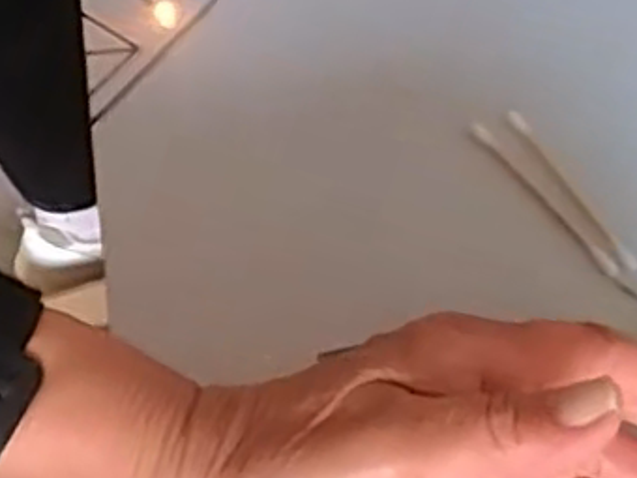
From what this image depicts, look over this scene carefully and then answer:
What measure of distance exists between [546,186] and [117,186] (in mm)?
148

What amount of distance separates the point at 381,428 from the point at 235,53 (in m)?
0.197

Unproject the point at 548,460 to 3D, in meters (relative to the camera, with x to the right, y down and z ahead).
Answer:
(0.053, 0.051, 0.246)

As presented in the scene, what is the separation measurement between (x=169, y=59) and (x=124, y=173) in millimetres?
46

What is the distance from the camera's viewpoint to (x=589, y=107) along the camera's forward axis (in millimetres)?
383

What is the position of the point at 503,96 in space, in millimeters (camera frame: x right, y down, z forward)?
(66, -51, 385)

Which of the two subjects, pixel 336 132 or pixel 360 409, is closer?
pixel 360 409

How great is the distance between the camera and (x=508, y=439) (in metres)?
0.244

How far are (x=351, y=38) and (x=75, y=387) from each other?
7.75 inches

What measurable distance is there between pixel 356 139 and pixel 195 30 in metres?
0.072

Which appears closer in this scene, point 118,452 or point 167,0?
point 118,452

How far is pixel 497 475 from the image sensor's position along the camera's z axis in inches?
9.73

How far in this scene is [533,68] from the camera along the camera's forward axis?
391 millimetres

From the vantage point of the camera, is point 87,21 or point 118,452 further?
point 87,21

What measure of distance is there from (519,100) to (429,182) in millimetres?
45

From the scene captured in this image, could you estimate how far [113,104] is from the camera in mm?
383

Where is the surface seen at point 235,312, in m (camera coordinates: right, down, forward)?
(-0.029, 0.026, 0.379)

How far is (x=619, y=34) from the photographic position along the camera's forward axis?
39.6 cm

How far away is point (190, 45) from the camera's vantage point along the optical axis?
0.395m

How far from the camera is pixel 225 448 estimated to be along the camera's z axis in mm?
253

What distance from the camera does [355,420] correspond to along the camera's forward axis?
0.800 ft
